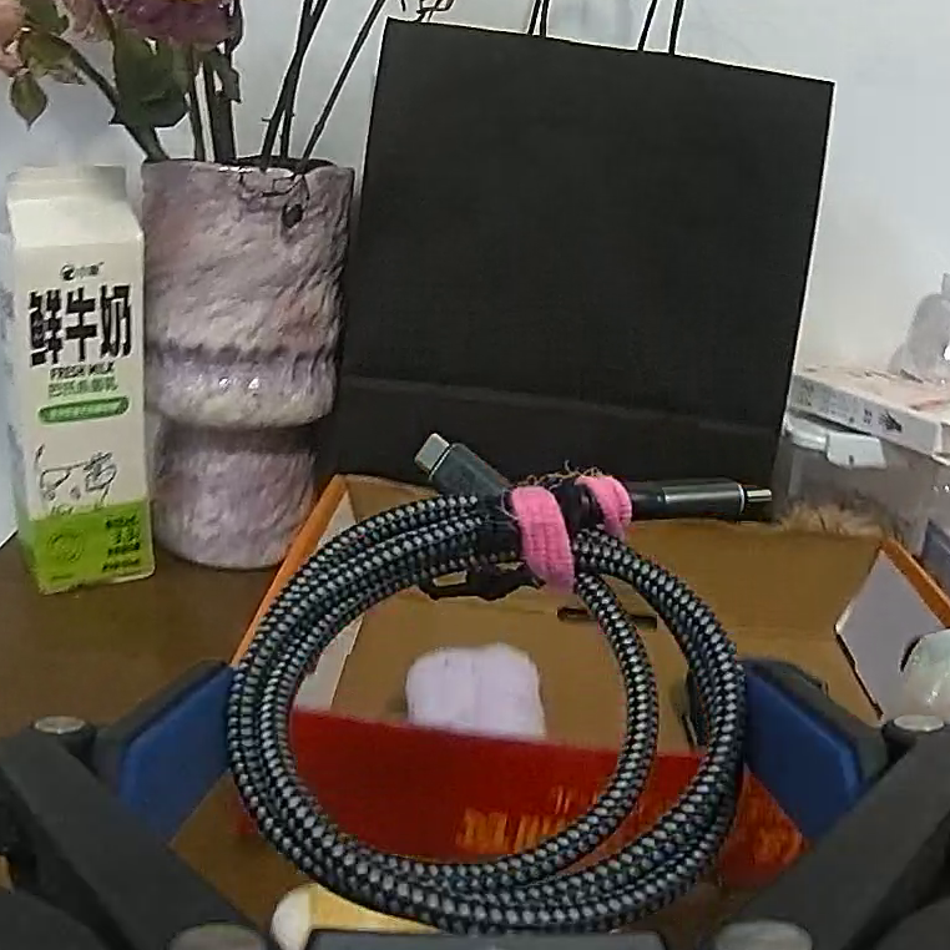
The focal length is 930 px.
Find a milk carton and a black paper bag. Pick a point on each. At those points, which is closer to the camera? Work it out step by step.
Milk carton: pixel (71, 249), depth ≈ 43.8 cm
Black paper bag: pixel (584, 233), depth ≈ 49.3 cm
Comparison: 43.8 < 49.3
Closer: milk carton
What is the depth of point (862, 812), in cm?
8.0
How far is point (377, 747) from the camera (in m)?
0.306
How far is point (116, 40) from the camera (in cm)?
43.9
